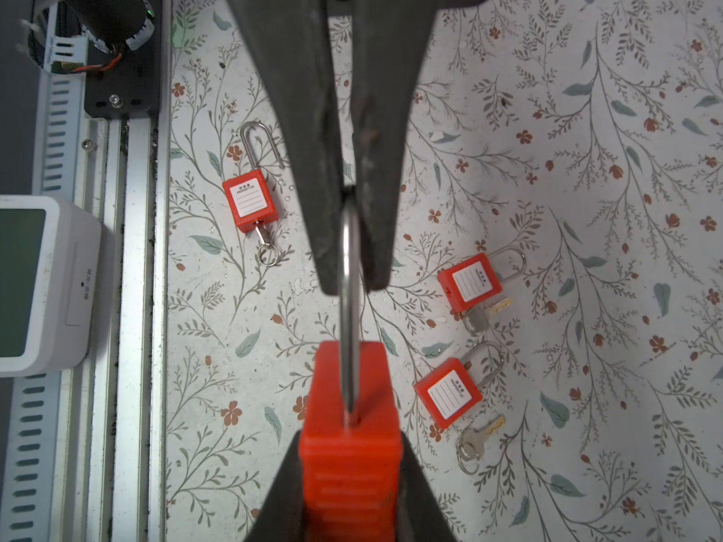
The loose key near (474, 442) and the point at (45, 526) sit about 37cm from each other.
The floral tabletop near (590, 137) lies at roughly 36cm from the camera.
The range from the camera to the point at (297, 174) is 6cm.
The distance of the floral tabletop near (590, 137) from the spare padlock near (448, 392) is about 31cm.
The loose key near (474, 442) appears at a camera distance of 29cm.
The camera is separated from the spare padlock near (448, 392) by 28cm.
The distance from the camera to the point at (447, 337) comes out to 31cm.
Measured from the camera, the point at (175, 295) is 30cm away.
